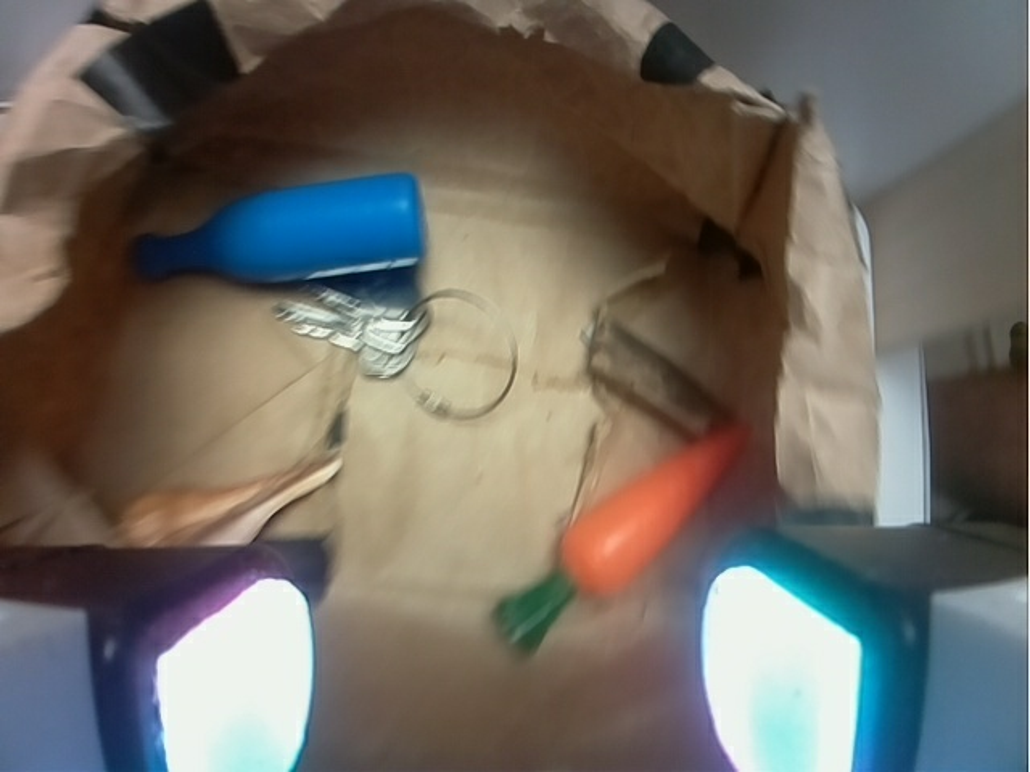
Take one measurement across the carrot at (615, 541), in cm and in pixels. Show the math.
Actual span ≈ 12.1 cm
Endpoints: (501, 628), (744, 445)
Apparent span = √((744 − 501)² + (628 − 445)²) = 304 px
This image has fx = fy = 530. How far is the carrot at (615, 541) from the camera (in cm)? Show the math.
Depth = focal length × actual span / apparent span = 530 × 12.1 / 304 = 21.1 cm
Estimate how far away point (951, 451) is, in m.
0.24
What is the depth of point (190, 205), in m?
0.21
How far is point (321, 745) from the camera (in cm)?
19.1
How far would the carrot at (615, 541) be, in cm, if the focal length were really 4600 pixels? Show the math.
Depth = focal length × actual span / apparent span = 4600 × 12.1 / 304 = 183.1 cm
